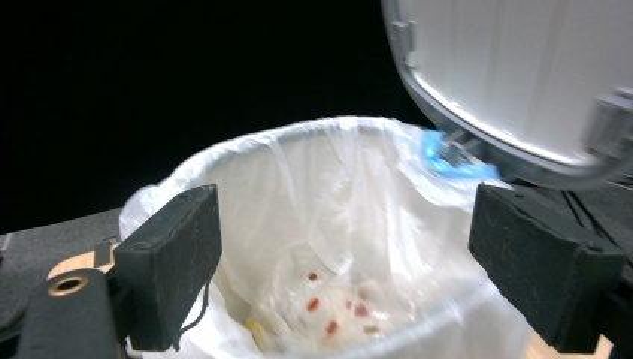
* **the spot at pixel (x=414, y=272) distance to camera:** 12 inches
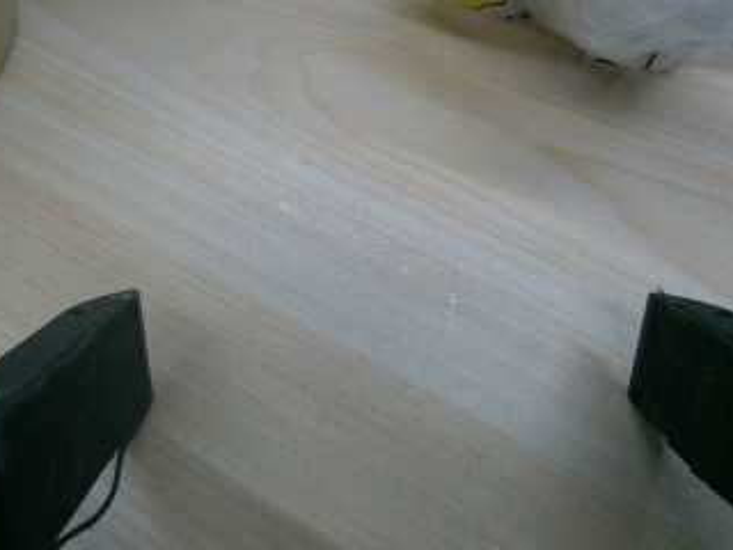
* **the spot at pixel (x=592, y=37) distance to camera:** 5 inches
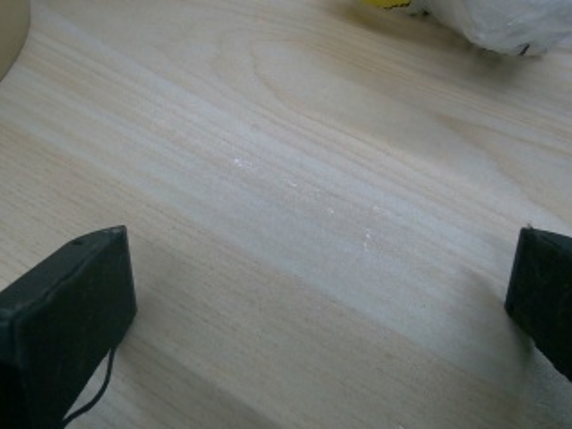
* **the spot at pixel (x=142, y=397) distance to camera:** 3 inches
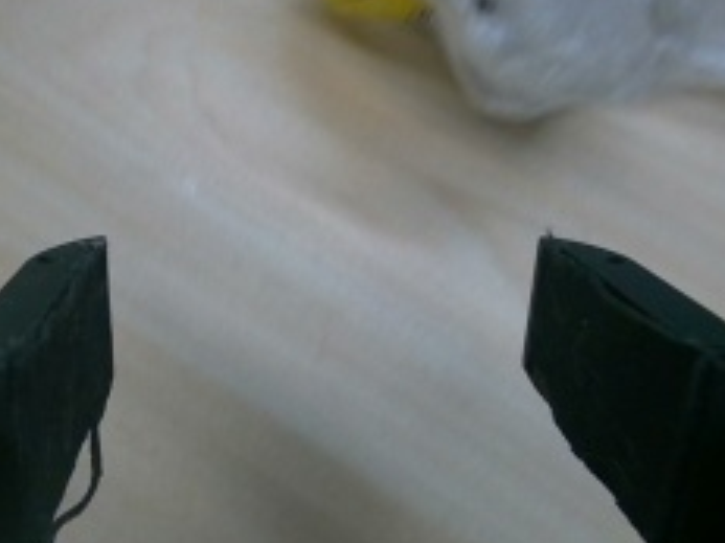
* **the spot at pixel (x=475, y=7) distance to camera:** 6 inches
